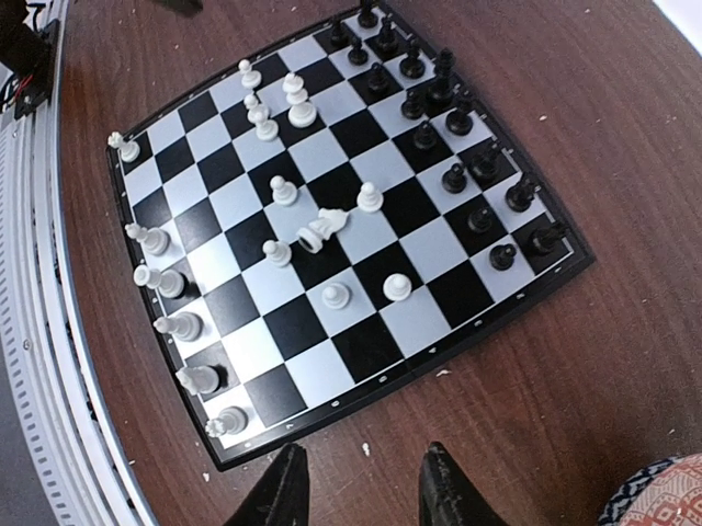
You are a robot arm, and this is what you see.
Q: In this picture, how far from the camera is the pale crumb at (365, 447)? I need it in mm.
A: 215 millimeters or so.
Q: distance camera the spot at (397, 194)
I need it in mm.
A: The depth is 232 millimeters.
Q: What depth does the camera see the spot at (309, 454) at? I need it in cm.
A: I'd estimate 21.7 centimeters.
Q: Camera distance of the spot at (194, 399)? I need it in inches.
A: 8.5 inches, roughly.
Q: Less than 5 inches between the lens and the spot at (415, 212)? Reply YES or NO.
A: NO
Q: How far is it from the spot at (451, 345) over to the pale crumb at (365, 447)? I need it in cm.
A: Roughly 8.5 centimeters in a straight line.
